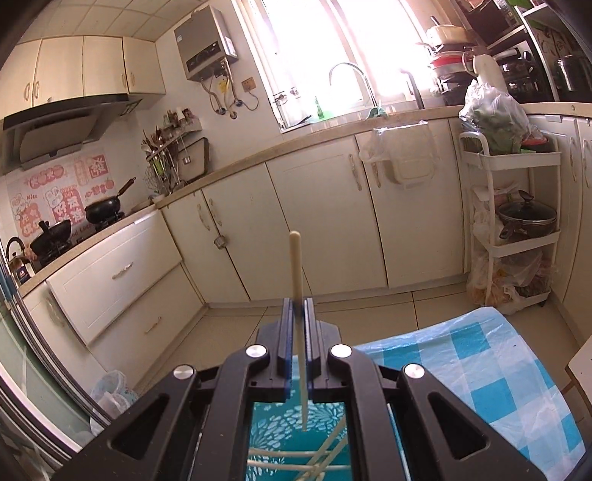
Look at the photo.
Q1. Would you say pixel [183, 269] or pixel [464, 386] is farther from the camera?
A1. pixel [183, 269]

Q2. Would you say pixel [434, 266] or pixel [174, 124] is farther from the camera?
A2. pixel [174, 124]

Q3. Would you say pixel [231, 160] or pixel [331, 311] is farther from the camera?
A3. pixel [231, 160]

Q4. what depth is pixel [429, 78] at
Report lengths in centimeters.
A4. approx. 98.8 cm

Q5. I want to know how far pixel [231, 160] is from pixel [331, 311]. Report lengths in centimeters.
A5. approx. 116.6 cm

